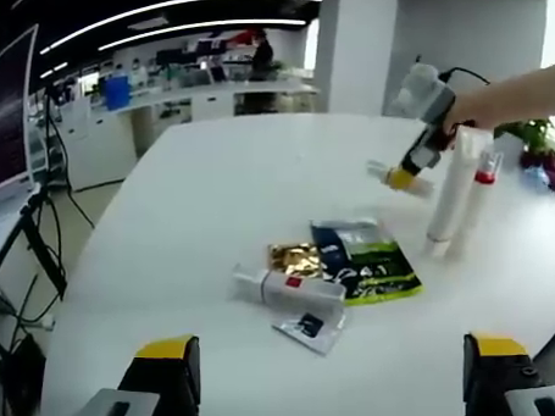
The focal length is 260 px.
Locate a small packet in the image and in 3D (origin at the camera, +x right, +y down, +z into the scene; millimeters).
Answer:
(306,326), at (26, 117, 236)

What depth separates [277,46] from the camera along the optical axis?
5226 millimetres

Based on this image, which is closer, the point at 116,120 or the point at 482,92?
the point at 482,92

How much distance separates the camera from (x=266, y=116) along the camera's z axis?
108.3 centimetres

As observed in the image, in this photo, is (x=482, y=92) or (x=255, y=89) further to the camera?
(x=255, y=89)

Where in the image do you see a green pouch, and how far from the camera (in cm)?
[362, 268], 29.8 cm

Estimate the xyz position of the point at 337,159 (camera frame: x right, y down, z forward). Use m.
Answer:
(0.146, -0.122, 0.621)

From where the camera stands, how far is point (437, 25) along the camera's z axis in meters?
2.049

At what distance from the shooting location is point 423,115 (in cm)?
29.4

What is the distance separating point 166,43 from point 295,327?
5974mm

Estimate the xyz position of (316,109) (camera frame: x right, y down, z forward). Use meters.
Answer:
(0.438, -1.210, 2.965)

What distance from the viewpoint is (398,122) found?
1.076m

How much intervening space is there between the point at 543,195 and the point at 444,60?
8.299 ft

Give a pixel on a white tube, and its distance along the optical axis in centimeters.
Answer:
(281, 287), 24.9 centimeters

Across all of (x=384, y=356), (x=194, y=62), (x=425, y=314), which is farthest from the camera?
(x=194, y=62)

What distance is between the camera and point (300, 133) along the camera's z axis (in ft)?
2.701

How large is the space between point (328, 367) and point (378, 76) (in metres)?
3.095

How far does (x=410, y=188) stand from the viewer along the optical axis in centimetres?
36.4

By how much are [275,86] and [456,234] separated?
263.7 centimetres

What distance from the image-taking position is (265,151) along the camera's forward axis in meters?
0.670

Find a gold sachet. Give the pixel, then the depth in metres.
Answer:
(293, 258), 0.325 metres
